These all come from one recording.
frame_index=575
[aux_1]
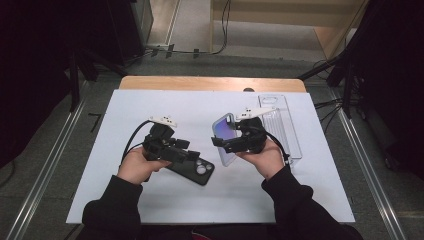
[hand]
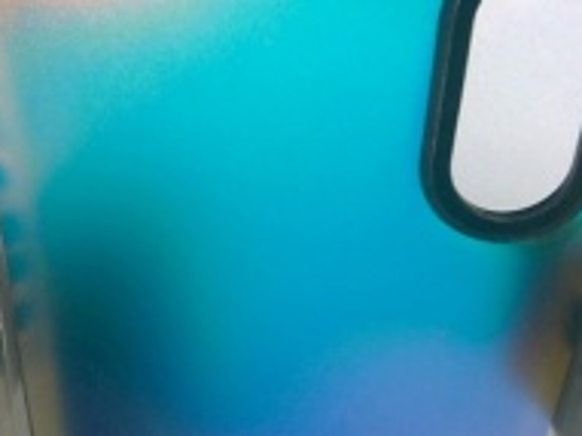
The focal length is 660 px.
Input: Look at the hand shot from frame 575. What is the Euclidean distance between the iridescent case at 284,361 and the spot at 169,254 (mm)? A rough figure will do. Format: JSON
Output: {"answer_mm": 21}
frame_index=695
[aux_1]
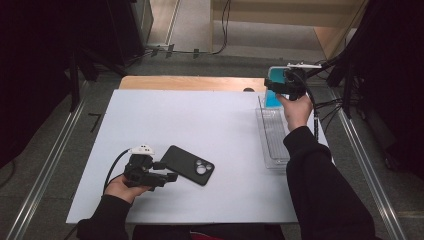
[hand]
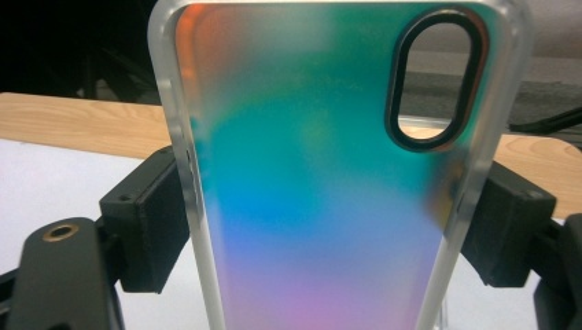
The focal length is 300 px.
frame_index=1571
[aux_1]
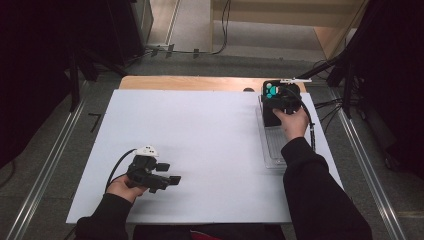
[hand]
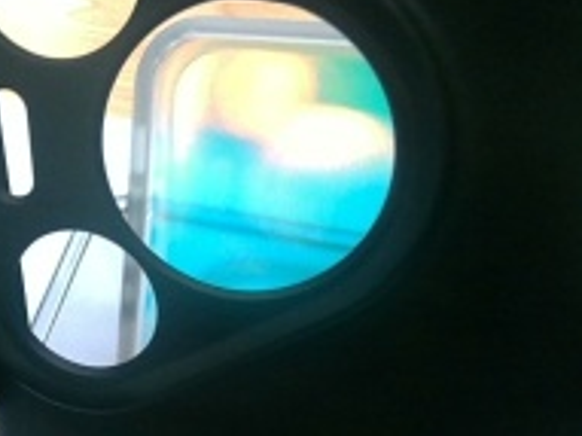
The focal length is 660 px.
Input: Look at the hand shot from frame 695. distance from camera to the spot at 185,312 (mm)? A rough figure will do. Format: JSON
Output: {"answer_mm": 221}
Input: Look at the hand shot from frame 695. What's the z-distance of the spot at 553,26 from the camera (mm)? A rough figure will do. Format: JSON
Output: {"answer_mm": 1206}
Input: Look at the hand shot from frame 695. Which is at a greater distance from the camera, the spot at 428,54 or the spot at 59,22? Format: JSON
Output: {"answer": "spot at 428,54"}
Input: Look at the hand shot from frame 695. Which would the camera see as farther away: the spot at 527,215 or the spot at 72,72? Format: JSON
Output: {"answer": "spot at 72,72"}
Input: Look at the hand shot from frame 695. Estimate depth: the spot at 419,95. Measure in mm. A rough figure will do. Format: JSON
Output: {"answer_mm": 1242}
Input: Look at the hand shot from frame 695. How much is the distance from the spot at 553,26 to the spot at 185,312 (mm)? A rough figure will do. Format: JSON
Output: {"answer_mm": 1653}
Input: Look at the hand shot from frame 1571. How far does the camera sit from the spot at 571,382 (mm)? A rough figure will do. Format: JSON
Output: {"answer_mm": 80}
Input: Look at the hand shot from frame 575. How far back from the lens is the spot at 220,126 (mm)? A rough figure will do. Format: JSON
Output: {"answer_mm": 73}
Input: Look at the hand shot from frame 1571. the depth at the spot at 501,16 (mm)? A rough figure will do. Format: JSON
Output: {"answer_mm": 67}
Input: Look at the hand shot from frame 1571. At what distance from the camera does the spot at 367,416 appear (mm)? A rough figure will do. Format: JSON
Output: {"answer_mm": 80}
